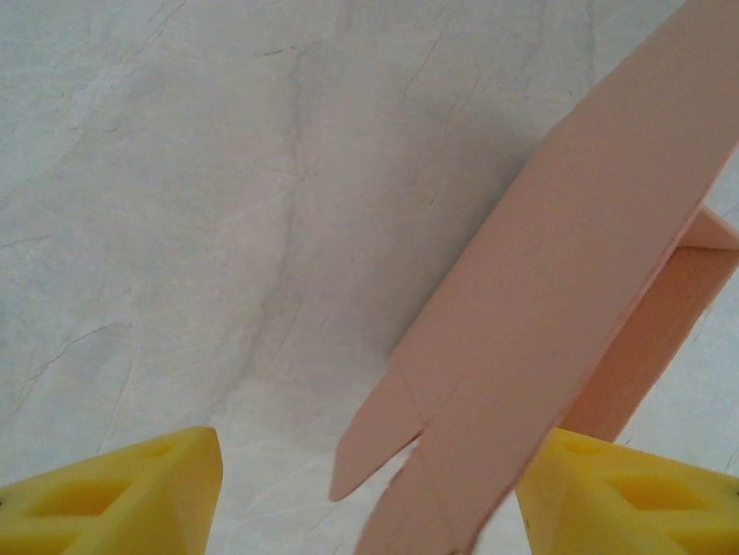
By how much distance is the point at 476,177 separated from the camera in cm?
25.2

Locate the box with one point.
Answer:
(577, 266)

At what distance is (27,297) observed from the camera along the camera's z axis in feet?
0.734

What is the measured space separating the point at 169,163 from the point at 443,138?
14.7 centimetres

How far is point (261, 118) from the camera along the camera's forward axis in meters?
0.239

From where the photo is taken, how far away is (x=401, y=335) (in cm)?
24.6

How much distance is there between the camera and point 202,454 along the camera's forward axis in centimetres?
8.4

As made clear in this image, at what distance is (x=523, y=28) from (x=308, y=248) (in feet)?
0.577

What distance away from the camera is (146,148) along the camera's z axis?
231mm

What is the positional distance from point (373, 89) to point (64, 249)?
18.0 cm

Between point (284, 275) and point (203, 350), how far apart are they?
5.7 cm

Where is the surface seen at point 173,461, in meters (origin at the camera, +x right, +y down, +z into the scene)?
(-0.031, 0.030, 0.074)

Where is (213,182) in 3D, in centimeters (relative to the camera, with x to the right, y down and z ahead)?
(-7.8, -5.0, 23.5)

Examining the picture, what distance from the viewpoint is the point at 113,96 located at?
230mm

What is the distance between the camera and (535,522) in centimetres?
8.4
